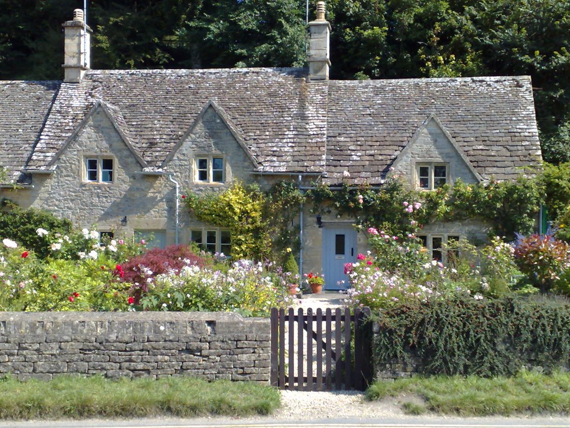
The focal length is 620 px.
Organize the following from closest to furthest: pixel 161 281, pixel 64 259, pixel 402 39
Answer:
pixel 161 281 < pixel 64 259 < pixel 402 39

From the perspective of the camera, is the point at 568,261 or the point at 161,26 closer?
the point at 568,261

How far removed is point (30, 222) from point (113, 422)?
1384cm

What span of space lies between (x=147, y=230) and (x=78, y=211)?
2.37 metres

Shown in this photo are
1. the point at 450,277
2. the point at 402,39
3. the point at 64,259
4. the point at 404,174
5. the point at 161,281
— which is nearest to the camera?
the point at 161,281

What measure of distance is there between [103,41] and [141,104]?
10.8m

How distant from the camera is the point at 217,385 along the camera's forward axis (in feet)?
28.8

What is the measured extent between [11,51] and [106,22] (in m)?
6.62

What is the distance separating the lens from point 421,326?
906 centimetres

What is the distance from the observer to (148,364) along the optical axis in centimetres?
904

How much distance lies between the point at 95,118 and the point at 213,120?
4.02 meters

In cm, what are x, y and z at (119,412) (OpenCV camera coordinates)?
(-219, 262, 821)

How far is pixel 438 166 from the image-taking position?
19.9m

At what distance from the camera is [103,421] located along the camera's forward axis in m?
8.14

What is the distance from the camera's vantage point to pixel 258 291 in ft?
37.0

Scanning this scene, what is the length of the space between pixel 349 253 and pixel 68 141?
10028 millimetres

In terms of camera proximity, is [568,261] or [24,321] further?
[568,261]

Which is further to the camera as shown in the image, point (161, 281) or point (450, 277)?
point (450, 277)

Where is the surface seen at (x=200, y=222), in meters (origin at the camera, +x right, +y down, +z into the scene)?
(-2.79, 0.28, 20.38)

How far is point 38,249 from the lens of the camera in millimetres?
19891

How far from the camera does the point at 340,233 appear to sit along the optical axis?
20.2m

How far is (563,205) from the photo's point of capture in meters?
19.2

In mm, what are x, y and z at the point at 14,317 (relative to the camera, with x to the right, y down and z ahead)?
(-3959, 1518, 9062)
